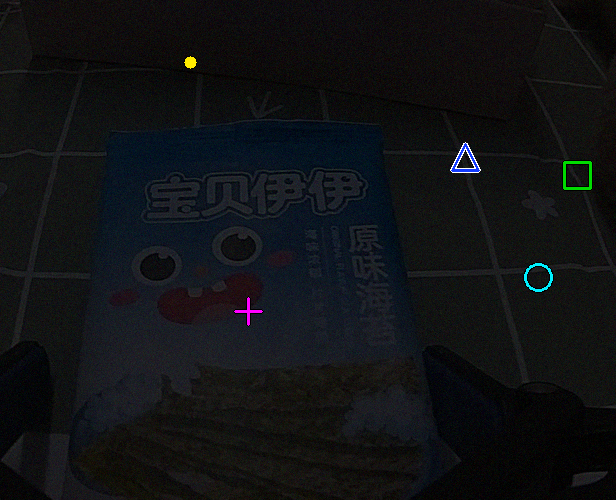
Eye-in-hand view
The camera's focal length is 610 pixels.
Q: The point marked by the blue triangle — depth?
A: approx. 21.4cm
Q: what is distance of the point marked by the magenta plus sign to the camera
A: approx. 15.1cm
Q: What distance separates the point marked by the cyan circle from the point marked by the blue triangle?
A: approx. 5.4cm
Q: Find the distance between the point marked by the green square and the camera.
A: approx. 21.6cm
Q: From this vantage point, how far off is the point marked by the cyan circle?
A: approx. 18.4cm
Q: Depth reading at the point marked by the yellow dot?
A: approx. 22.4cm
